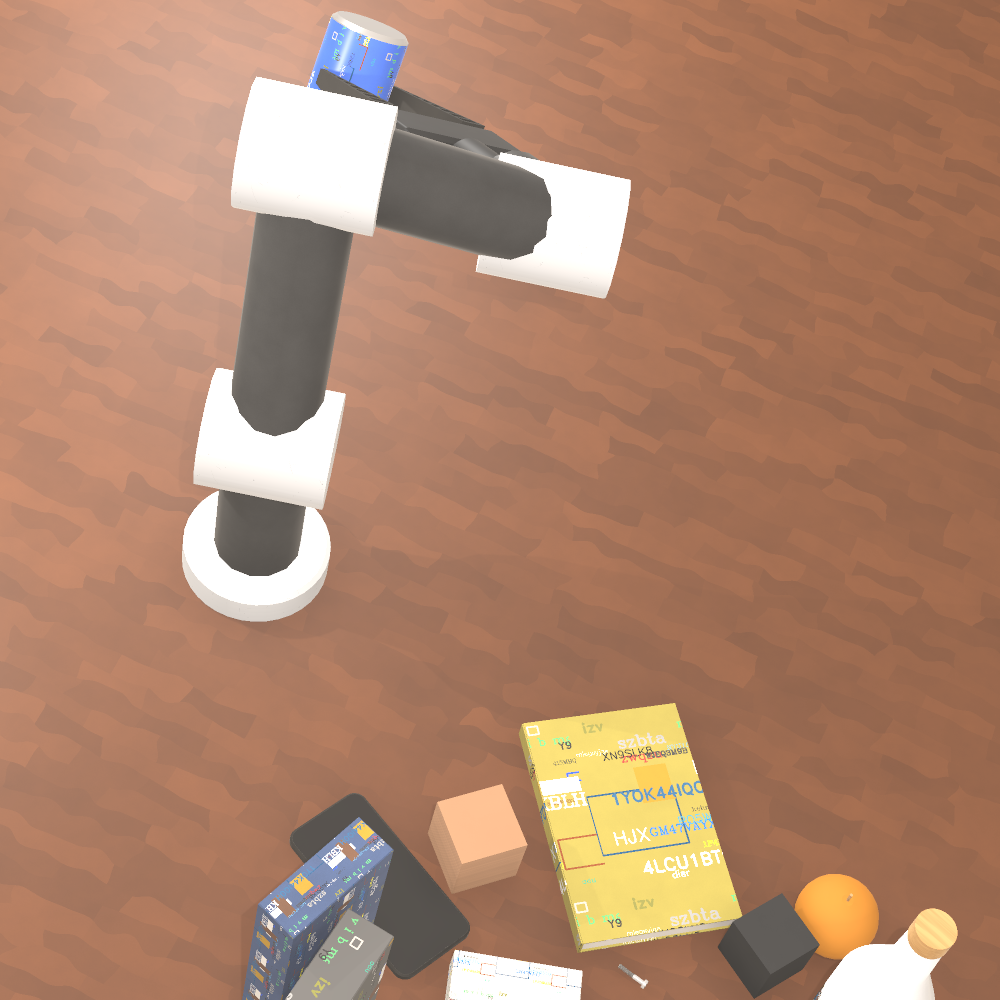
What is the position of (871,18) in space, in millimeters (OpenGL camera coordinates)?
(429, 556, -2451)

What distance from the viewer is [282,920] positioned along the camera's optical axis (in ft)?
4.907

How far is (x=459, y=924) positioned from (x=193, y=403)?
56.7 cm

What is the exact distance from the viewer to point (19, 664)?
1794 mm

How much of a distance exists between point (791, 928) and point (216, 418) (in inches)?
24.30

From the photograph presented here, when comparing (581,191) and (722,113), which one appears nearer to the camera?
(581,191)

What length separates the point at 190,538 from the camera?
185.2cm

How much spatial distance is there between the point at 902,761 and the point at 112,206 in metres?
0.932

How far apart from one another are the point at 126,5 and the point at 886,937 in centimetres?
124.8

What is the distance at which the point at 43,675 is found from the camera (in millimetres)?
1791

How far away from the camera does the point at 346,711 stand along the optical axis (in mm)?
1819

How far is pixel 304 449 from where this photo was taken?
1.693 meters

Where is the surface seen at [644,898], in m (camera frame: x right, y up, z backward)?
(0.119, -0.327, -1.743)

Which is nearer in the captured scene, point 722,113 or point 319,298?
point 319,298

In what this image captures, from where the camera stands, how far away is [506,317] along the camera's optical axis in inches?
82.74

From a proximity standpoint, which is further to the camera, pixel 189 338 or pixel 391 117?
pixel 189 338

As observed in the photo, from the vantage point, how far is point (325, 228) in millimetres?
1580
